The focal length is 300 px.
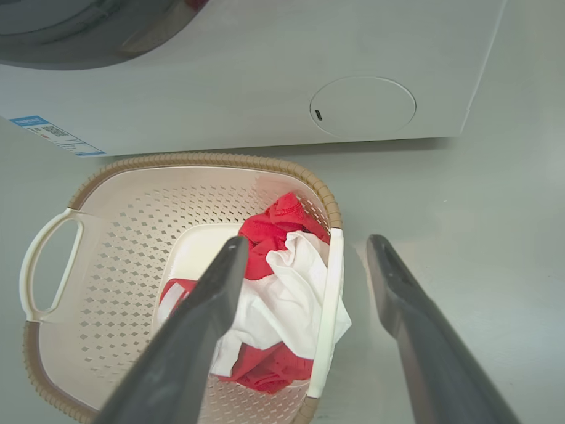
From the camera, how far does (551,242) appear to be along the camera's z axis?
264 millimetres

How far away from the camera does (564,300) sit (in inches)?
9.56

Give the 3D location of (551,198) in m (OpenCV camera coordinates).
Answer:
(0.275, -0.015, 0.278)

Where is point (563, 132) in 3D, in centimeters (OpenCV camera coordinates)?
(30.5, -8.8, 29.6)

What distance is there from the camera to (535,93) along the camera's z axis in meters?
0.321

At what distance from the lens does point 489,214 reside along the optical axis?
0.294 meters

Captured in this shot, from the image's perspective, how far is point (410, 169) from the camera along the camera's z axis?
1.107 ft

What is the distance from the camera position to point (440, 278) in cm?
28.8

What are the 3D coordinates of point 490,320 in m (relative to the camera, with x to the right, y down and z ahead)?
(0.198, 0.104, 0.259)

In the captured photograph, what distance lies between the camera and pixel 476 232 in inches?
11.52

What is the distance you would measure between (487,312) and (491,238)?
0.248ft

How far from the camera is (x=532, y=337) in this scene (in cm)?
24.2

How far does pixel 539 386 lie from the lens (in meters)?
0.227
